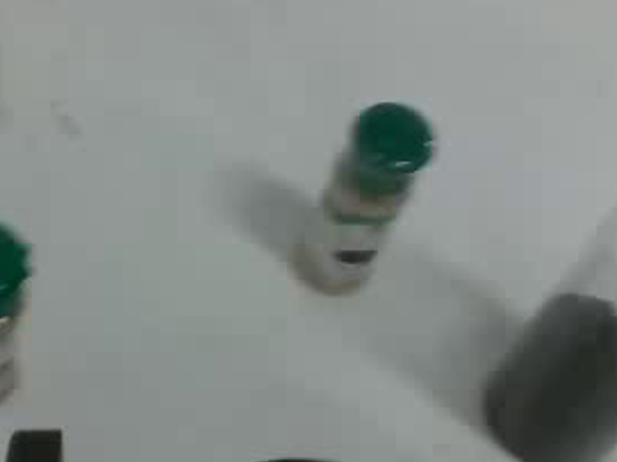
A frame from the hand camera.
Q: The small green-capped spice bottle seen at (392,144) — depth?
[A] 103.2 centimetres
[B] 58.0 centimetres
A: B
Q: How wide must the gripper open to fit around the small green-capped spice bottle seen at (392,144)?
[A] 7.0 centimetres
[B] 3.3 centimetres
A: B
